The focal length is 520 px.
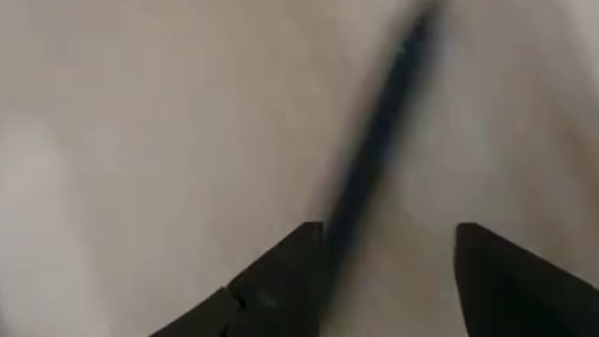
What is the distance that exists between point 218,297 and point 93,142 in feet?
0.308

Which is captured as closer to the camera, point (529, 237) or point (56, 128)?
point (529, 237)

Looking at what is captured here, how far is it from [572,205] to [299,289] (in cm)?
6.2

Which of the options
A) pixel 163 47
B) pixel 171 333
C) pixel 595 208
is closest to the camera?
pixel 171 333

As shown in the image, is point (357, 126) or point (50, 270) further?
point (50, 270)

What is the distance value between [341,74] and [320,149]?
0.060 ft

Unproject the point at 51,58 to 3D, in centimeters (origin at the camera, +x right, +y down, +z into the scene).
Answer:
(-7.2, -3.2, 15.5)

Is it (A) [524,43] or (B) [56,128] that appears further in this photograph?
(B) [56,128]

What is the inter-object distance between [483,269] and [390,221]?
33 millimetres

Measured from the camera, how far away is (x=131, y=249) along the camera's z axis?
146mm

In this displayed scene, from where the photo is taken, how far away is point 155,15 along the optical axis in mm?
140

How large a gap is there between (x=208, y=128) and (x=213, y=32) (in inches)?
0.97

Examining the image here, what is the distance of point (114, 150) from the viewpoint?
0.482 ft

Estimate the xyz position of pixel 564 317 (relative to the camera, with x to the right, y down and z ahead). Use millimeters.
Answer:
(33, 18, 61)

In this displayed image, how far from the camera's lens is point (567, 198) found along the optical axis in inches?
3.98

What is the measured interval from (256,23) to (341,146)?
0.124ft

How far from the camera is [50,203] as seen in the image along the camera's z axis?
0.157 meters

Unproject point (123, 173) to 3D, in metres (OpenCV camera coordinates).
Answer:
(-0.048, 0.001, 0.146)

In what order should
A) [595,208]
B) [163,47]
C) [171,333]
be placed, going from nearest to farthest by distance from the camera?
[171,333], [595,208], [163,47]

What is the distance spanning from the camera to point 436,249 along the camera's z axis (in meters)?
0.112

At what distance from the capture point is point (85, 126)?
0.151 m

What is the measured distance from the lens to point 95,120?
149 millimetres

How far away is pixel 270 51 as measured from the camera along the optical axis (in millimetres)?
127
